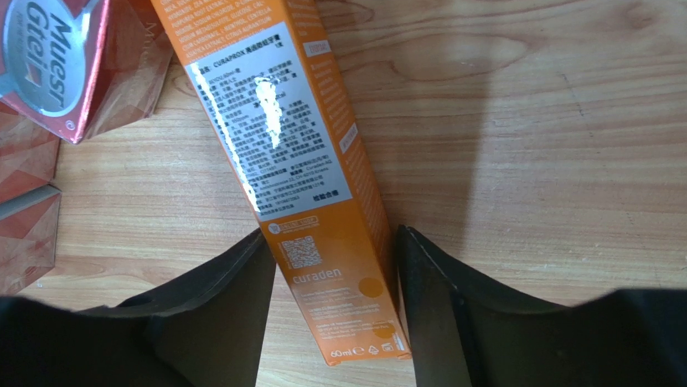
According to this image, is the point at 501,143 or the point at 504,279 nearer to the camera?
the point at 501,143

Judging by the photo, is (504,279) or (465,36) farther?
(504,279)

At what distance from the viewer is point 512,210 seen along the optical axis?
0.140m

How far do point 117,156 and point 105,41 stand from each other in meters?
0.076

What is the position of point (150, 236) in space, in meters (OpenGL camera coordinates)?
(-0.097, -0.021, -0.176)

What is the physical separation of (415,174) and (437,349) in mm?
71

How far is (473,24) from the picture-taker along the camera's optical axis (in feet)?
0.382

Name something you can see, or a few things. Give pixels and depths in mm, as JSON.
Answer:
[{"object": "orange toothpaste carton", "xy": [270, 117], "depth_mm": 101}]

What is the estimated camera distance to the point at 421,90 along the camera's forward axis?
0.418 feet

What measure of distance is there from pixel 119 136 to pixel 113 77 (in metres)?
0.055

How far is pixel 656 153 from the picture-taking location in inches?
4.87

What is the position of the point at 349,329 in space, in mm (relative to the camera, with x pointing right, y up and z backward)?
(2, -49, -129)

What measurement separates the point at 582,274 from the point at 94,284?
0.801ft

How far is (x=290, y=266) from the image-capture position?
0.397 ft

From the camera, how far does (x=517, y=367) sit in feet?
0.175

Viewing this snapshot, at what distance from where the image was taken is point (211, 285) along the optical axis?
83 millimetres

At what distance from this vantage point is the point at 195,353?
6.9cm
